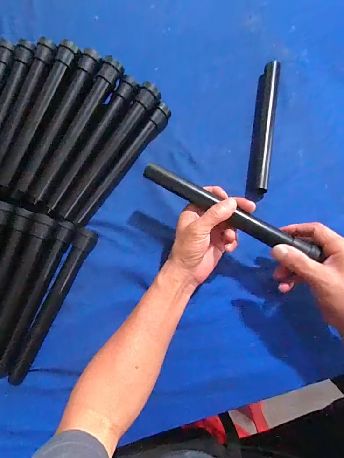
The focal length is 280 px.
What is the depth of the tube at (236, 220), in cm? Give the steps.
Opposite edges: (143, 170), (323, 262)
Real span ≈ 26.9 cm
Span in pixels = √((323 - 143)² + (262 - 170)²) = 202 px
Distance = focal length × real span / span in pixels = 280 × 26.9 / 202 = 37.3 cm
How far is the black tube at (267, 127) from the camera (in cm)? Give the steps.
Opposite edges: (275, 60), (263, 194)
Real span ≈ 21.6 cm
Span in pixels = √((275 - 263)² + (194 - 60)²) = 135 px
Distance = focal length × real span / span in pixels = 280 × 21.6 / 135 = 44.8 cm
